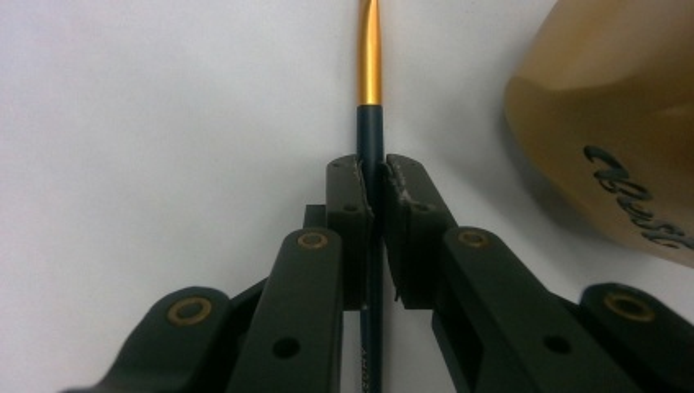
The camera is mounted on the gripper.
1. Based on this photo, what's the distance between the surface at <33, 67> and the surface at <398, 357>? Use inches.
They're about 5.6 in apart.
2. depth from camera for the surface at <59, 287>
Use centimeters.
The depth is 11.0 cm.
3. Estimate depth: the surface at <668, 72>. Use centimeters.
Around 5.7 cm.
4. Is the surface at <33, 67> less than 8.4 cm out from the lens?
No.
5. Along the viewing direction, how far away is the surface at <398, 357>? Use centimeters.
11.2 cm from the camera.
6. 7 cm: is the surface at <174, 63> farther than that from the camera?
Yes.
